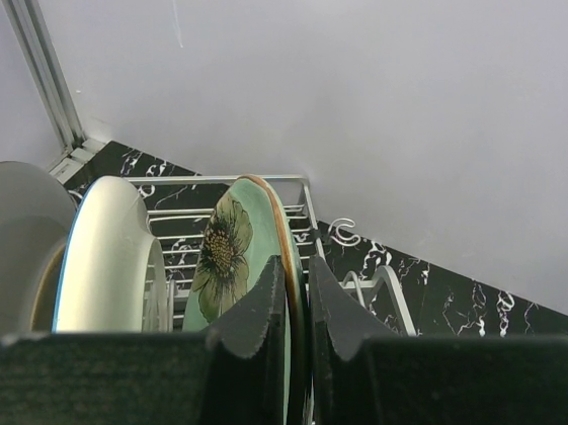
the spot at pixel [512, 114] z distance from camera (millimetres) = 420
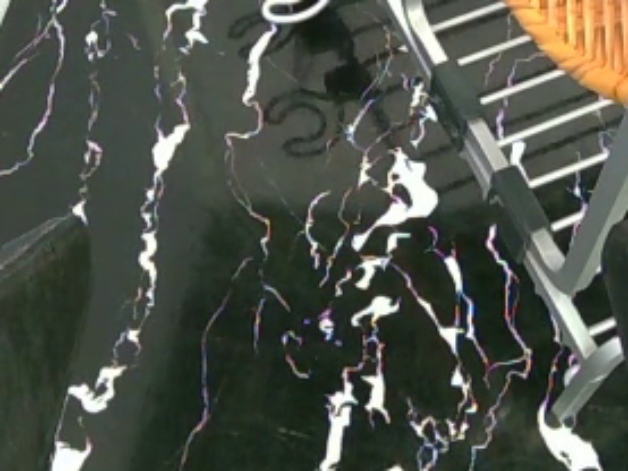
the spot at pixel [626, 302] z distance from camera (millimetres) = 139
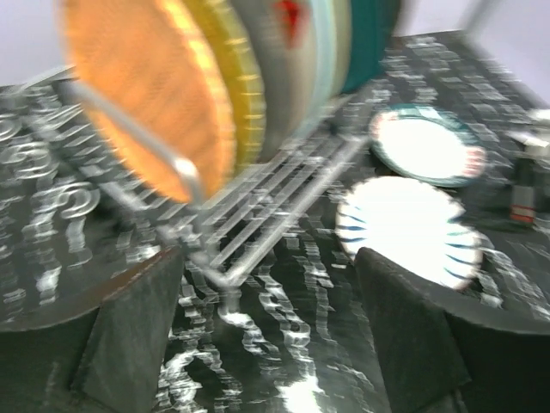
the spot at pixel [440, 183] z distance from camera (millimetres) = 553
